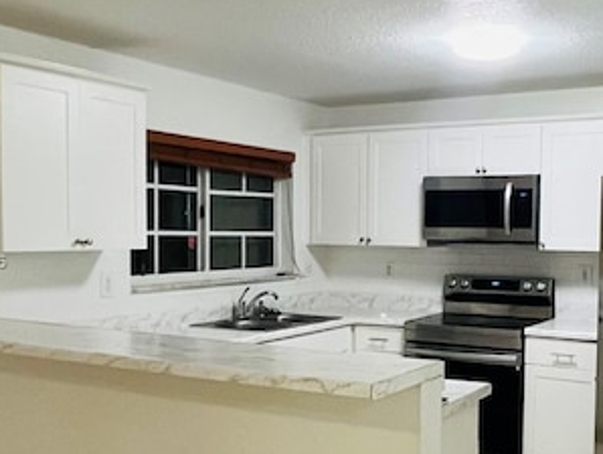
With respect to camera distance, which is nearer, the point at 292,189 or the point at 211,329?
the point at 211,329

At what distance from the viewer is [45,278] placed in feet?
11.6

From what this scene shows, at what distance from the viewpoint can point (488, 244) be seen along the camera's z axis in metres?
4.44

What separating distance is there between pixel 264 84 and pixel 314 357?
270 cm

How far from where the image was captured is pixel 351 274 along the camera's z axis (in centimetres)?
529

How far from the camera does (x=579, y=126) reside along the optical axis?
412 centimetres

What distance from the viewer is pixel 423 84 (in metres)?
4.49

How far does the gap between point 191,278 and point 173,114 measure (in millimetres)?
934

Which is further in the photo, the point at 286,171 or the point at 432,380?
the point at 286,171

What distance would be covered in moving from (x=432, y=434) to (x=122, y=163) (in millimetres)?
2104

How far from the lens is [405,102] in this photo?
199 inches

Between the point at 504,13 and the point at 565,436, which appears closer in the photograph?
the point at 504,13

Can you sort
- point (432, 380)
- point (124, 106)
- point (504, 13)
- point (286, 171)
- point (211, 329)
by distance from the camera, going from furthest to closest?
point (286, 171) > point (211, 329) > point (124, 106) > point (504, 13) > point (432, 380)

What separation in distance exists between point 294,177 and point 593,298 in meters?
2.10

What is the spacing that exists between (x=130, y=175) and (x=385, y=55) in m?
1.36

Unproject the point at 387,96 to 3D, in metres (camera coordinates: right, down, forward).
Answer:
(0.58, -0.85, 4.94)

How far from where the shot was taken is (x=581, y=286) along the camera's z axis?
4.36 meters

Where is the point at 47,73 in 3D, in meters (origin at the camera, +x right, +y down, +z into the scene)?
(-1.02, -0.62, 3.26)

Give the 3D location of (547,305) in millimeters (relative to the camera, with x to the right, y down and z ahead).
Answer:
(1499, 474, 4411)

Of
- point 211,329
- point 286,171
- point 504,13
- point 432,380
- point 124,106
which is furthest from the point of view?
point 286,171

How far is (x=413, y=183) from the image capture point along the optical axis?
472 centimetres

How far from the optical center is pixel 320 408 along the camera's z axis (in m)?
2.16

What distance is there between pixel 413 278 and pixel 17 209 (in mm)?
2681
